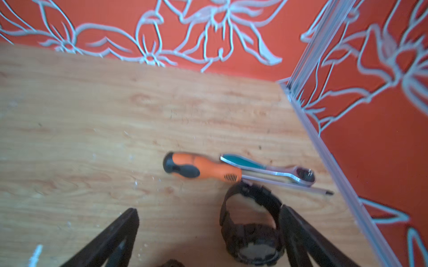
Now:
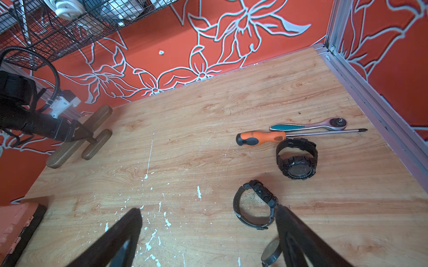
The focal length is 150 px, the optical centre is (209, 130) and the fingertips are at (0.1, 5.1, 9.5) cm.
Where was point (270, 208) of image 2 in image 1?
out of view
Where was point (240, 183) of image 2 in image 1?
[141, 255]
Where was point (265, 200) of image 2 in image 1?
out of view
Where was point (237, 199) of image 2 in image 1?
out of view
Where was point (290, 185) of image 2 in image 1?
out of view
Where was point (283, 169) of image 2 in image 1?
[230, 243]
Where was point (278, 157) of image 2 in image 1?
[225, 213]
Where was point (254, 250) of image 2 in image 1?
out of view
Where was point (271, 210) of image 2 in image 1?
out of view
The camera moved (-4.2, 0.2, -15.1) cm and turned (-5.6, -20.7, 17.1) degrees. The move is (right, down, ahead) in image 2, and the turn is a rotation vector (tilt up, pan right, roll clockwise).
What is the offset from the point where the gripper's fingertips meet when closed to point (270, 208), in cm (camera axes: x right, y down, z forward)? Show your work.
Same point in image 1: out of view, so can't triangulate
Depth ~ 25.3 cm
Right of the camera ~ 10.4 cm
Down from the camera ~ 12.3 cm
Offset = (right, down, depth) - fingertips = (10.4, 12.3, 25.3) - (0.1, 5.1, 9.5) = (10.3, 7.2, 15.8) cm
If I closed now, would that point be between the fingertips? no
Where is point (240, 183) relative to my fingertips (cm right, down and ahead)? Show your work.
Same point in image 1: (141, 255)
Lens distortion: small
Corrected for the turn = (141, 255) rotated by (5.6, 20.7, -17.1) degrees = (233, 232)
Shift in y = 232 - 183 = 49 px
Pixels from centre = 232 - 130 = 102 px
Depth = (focal length * move down - pixels from centre * move ahead) / shift = (150 * 0.2 - 102 * (-15.1)) / 49 = (30 - (-1540.2)) / 49 = 1570.2 / 49 = 32.0 cm
Right of the camera ~ 6.6 cm
Down from the camera ~ 10.7 cm
Offset = (right, down, depth) - fingertips = (6.6, 10.7, 32.0) - (0.1, 5.1, 9.5) = (6.5, 5.6, 22.5) cm
If I closed now, would that point be between the fingertips? no
